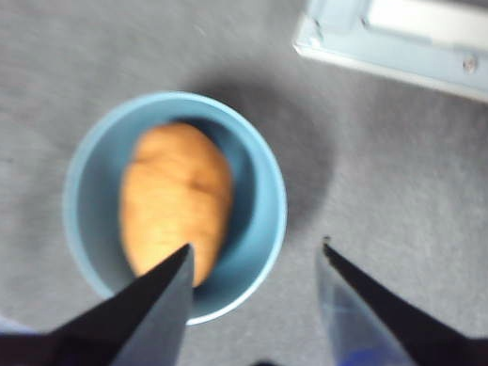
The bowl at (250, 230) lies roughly 122 millimetres from the fingertips.
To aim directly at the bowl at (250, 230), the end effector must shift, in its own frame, down.
